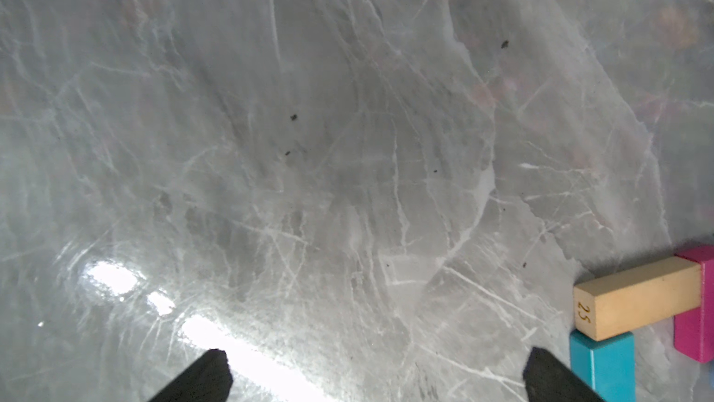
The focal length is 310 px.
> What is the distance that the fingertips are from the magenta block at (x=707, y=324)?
From the end effector fingertips to the magenta block at (x=707, y=324) it is 21.2 cm.
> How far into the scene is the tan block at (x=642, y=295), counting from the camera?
Relative to the camera, the tan block at (x=642, y=295) sits at a depth of 17.0 cm.
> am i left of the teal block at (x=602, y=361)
yes
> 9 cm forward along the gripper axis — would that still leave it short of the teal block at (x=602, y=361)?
no
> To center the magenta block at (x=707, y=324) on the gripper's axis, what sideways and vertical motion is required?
Aligning the claw with the magenta block at (x=707, y=324) in gripper coordinates takes 19.1 cm to the right and 6.2 cm down.
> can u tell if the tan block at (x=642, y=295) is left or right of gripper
The lateral correction needed for the tan block at (x=642, y=295) is to the right.
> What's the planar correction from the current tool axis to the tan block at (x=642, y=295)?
The sideways and vertical offset from the gripper's axis to the tan block at (x=642, y=295) is 14.1 cm to the right and 3.8 cm down.
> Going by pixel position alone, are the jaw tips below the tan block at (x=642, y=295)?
Yes.
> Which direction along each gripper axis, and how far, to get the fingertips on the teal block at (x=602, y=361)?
The hand-frame displacement from the fingertips to the teal block at (x=602, y=361) is 11.8 cm to the right, 6.7 cm down and 4.8 cm forward.
